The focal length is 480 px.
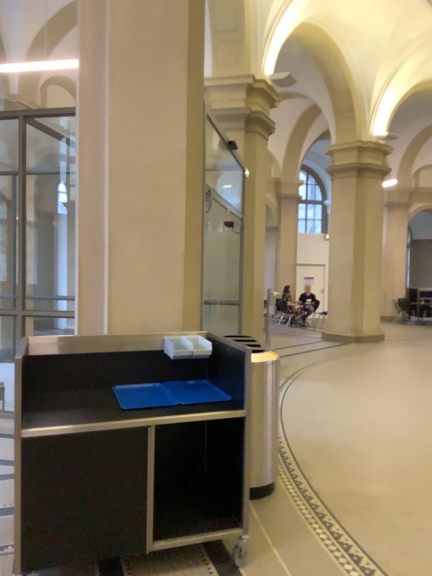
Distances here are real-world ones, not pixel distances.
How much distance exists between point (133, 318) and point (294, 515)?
5.52ft

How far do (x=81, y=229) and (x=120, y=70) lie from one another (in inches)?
43.0

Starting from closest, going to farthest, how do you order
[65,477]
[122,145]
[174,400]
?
[65,477]
[174,400]
[122,145]

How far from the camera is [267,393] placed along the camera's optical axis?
133 inches

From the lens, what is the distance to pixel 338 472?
3829mm

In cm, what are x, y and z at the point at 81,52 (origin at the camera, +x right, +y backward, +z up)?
(-93, -331, 163)

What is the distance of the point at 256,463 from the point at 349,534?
746 mm

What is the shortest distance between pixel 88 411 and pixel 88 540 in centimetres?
64

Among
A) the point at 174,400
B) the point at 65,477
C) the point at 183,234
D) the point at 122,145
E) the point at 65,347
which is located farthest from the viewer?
the point at 183,234

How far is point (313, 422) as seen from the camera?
4.98 metres

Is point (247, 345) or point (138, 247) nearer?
point (138, 247)

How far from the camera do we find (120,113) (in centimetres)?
318

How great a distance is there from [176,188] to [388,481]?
2.72 m

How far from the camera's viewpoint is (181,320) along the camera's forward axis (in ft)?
11.5

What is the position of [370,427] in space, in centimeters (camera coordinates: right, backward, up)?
(155, -484, -140)

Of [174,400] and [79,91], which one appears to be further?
[79,91]

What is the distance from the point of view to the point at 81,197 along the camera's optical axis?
338 cm

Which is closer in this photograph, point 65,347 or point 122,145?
point 65,347

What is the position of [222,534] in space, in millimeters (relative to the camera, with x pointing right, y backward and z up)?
(35, -2665, -1364)

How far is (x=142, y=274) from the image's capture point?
3246mm

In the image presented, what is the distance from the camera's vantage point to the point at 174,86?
134 inches

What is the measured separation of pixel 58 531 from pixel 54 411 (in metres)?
0.62

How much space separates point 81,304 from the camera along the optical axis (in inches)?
134
